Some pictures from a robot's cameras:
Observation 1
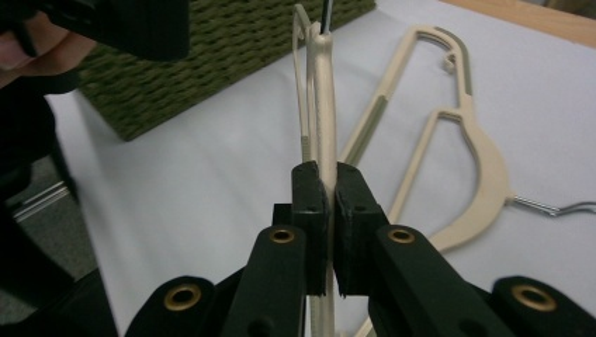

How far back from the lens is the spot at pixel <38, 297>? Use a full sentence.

The z-distance from the camera to the spot at pixel <38, 297> is 43.9 centimeters.

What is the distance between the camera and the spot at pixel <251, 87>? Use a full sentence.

The spot at pixel <251, 87> sits 36.0 centimeters from the camera.

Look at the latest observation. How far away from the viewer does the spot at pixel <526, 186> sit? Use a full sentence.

The spot at pixel <526, 186> lies at roughly 23.2 centimeters from the camera.

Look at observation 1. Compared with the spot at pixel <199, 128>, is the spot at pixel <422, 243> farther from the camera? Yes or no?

No

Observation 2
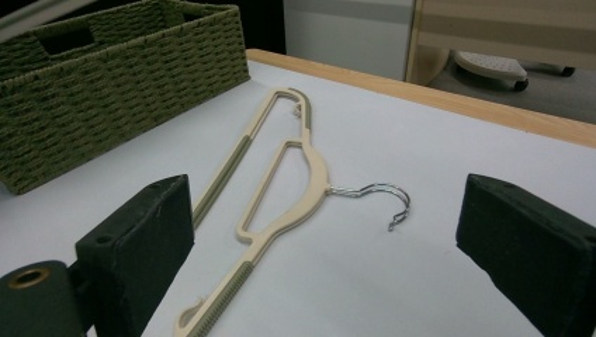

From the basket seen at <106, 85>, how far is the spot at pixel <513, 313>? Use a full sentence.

The Euclidean distance from the basket seen at <106, 85> to the spot at pixel <513, 313> measures 47.5 centimeters.

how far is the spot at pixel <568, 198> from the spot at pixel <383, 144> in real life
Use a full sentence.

The straight-line distance between the spot at pixel <383, 144> and the spot at pixel <568, 198> is 18.2 centimeters.

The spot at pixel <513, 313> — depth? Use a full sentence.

The spot at pixel <513, 313> sits 21.1 centimeters from the camera.

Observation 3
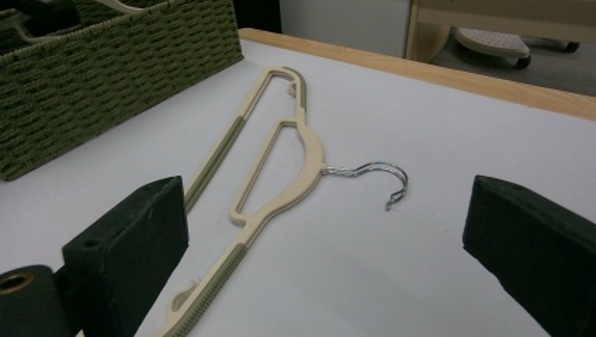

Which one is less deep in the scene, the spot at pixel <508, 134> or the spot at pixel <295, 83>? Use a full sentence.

Comparing how far the spot at pixel <508, 134> and the spot at pixel <295, 83> are from the camera, the nearer is the spot at pixel <508, 134>.

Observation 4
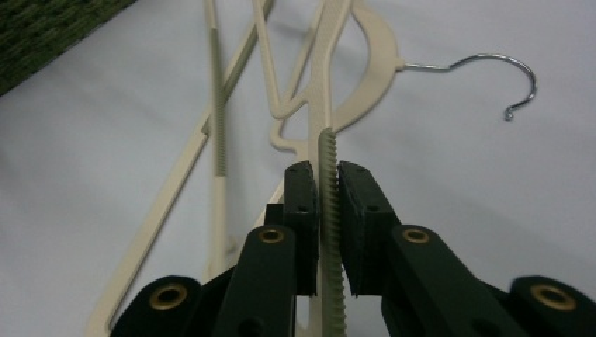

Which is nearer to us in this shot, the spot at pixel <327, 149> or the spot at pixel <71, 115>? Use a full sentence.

Comparing how far the spot at pixel <327, 149> and the spot at pixel <71, 115> are from the camera, the nearer is the spot at pixel <327, 149>.

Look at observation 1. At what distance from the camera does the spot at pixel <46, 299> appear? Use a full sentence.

The spot at pixel <46, 299> is at a depth of 44.7 centimeters.

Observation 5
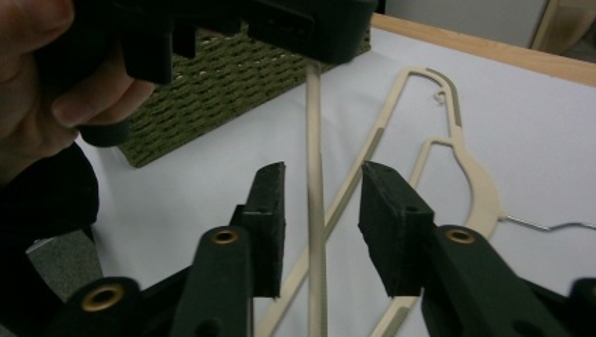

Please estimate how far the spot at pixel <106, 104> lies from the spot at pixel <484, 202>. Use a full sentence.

distance from the spot at pixel <106, 104> to the spot at pixel <484, 202> is roughly 27.4 centimeters

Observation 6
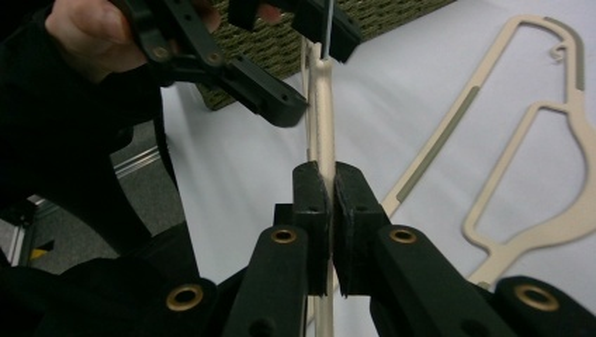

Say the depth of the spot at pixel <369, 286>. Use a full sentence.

As far as I can tell, the spot at pixel <369, 286> is 7.7 centimeters from the camera.

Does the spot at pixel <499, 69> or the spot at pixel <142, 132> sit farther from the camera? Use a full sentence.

Of the spot at pixel <499, 69> and the spot at pixel <142, 132>, the one farther from the camera is the spot at pixel <142, 132>.

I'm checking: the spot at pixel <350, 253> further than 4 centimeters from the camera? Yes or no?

Yes

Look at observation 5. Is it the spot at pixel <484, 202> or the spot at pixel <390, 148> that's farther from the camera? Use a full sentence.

In terms of distance to the camera, between the spot at pixel <484, 202> and the spot at pixel <390, 148> the larger belongs to the spot at pixel <390, 148>.

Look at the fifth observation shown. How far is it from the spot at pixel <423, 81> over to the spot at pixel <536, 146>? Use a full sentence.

Taking depth into account, the spot at pixel <423, 81> and the spot at pixel <536, 146> are 15.3 centimeters apart.

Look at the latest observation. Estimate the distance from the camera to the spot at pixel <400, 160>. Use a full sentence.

The spot at pixel <400, 160> appears at a camera distance of 25.8 centimeters.

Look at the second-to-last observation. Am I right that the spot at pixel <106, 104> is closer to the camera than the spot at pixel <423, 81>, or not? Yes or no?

Yes

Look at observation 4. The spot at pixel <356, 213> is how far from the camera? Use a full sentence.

From where the picture was taken, the spot at pixel <356, 213> is about 7.8 centimeters away.

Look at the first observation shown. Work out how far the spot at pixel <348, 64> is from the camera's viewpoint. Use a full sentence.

Relative to the camera, the spot at pixel <348, 64> sits at a depth of 35.8 centimeters.

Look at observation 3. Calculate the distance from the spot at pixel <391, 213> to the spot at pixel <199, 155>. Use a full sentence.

The spot at pixel <199, 155> lies at a distance from the spot at pixel <391, 213> of about 21.9 centimeters.

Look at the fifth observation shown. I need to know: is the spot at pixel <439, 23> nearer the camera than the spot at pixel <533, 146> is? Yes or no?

No

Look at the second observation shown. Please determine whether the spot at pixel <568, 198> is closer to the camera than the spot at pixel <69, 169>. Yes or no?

Yes

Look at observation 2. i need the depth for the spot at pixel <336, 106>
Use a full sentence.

Seen from the camera, the spot at pixel <336, 106> lies at a depth of 45.4 centimeters.

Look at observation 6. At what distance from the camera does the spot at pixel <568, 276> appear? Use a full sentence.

The spot at pixel <568, 276> is at a depth of 18.0 centimeters.

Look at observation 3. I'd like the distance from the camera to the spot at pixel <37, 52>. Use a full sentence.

Along the camera's viewing axis, the spot at pixel <37, 52> is 32.8 centimeters out.

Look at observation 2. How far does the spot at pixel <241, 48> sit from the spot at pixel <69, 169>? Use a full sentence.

The real-world distance between the spot at pixel <69, 169> and the spot at pixel <241, 48> is approximately 31.0 centimeters.

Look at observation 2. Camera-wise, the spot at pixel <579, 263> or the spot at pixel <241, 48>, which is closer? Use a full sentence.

Of the spot at pixel <579, 263> and the spot at pixel <241, 48>, the camera is closer to the spot at pixel <579, 263>.

